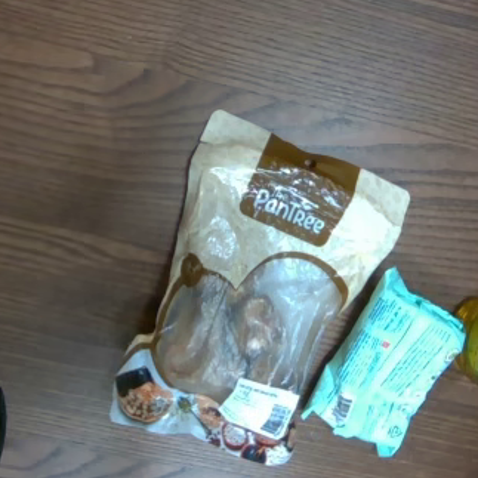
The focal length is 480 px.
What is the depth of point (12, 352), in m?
0.348
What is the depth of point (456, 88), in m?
0.350
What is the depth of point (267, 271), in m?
0.334
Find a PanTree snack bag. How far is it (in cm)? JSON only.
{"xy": [293, 216], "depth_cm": 33.2}
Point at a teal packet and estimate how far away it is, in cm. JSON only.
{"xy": [401, 345], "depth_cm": 33.6}
